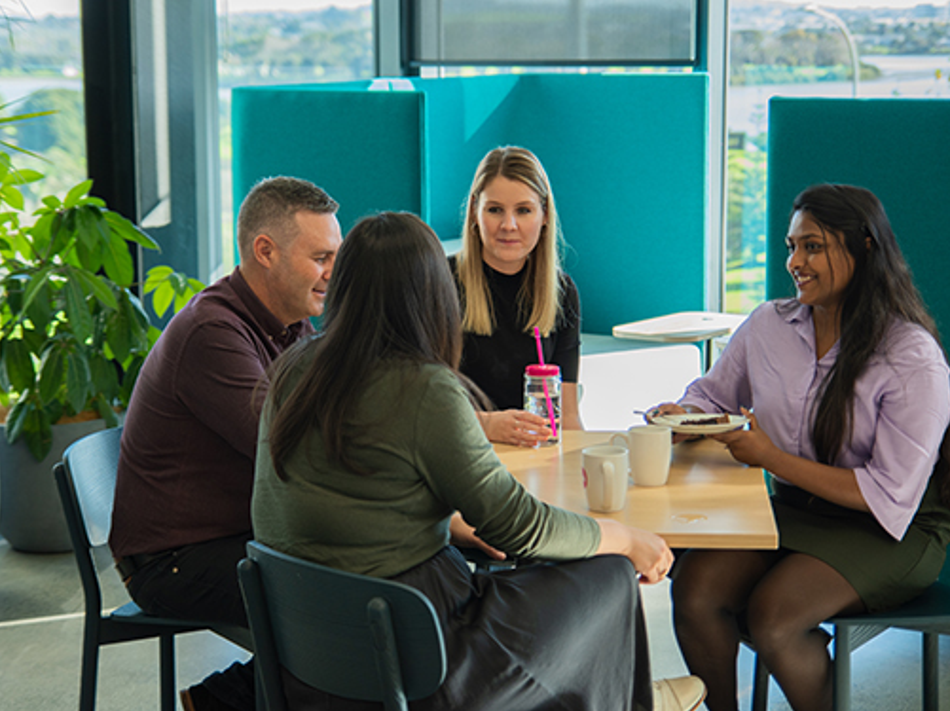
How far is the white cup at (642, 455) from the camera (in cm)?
185.7
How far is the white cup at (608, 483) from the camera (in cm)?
173.5
